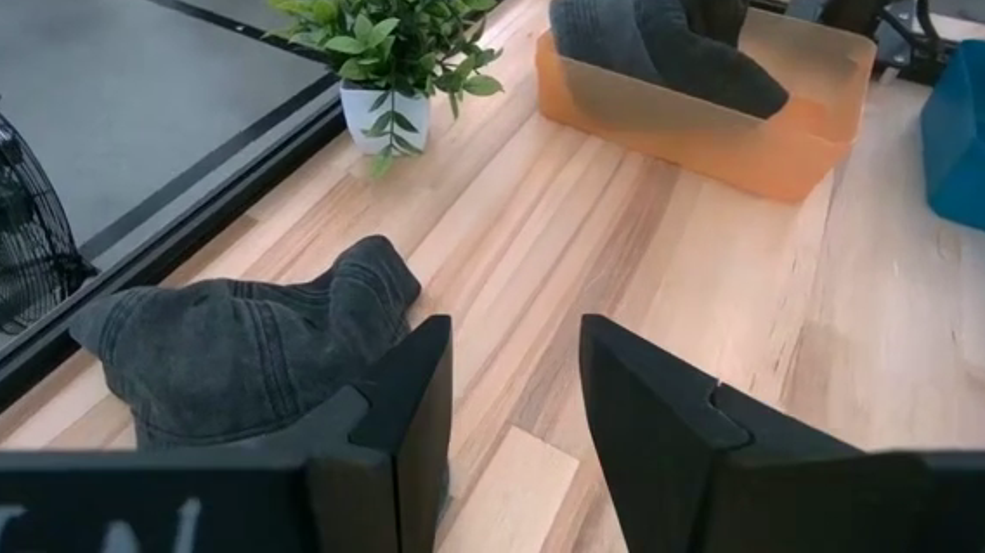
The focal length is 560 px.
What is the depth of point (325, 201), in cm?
43.3
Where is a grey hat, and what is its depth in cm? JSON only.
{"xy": [226, 352], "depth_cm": 27.5}
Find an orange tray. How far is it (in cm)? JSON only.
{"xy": [772, 155], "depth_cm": 41.5}
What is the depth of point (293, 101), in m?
2.022
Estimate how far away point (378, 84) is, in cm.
40.3
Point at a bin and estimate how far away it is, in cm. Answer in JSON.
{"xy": [970, 113], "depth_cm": 41.4}
